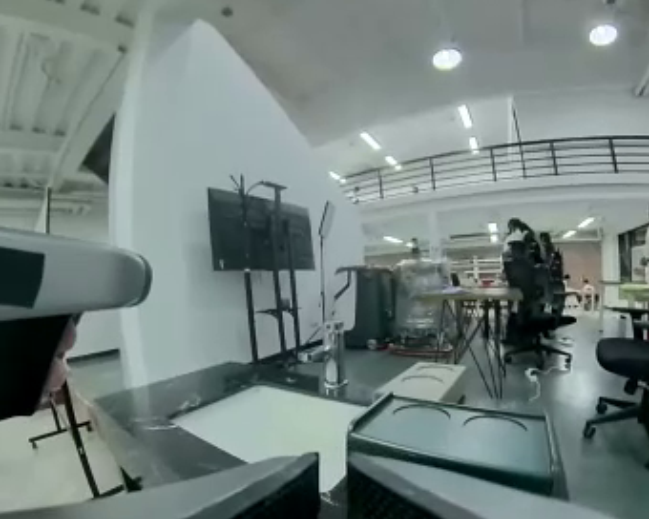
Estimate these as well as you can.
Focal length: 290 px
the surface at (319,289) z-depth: 329.4 cm
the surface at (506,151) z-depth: 548.5 cm
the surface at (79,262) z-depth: 8.9 cm
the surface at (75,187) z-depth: 281.4 cm
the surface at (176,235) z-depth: 120.0 cm
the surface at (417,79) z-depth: 535.5 cm
